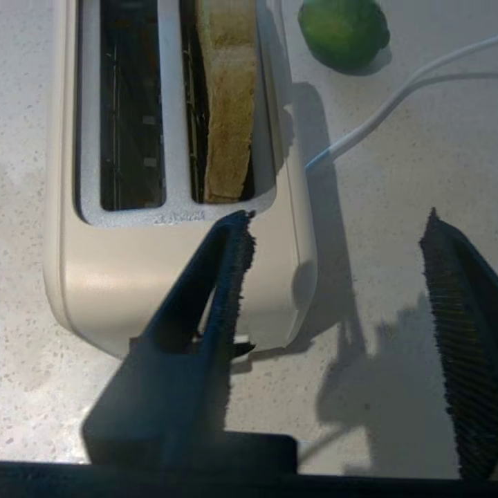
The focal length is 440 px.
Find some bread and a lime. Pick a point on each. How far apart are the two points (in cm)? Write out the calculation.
Bread: pixel (228, 104), depth: about 16.5 cm
Lime: pixel (344, 27), depth: about 39.5 cm
Gap in the image plane: about 16.3 cm
Depth gap = 39.5 - 16.5 = 23.0 cm
Straight-line distance = sqrt(gap in the image plane^2 + depth gap^2) = sqrt(16.3^2 + 23.0^2) = 28.2 cm
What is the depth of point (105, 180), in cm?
21.3
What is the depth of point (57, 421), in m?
0.327
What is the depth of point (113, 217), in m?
0.204
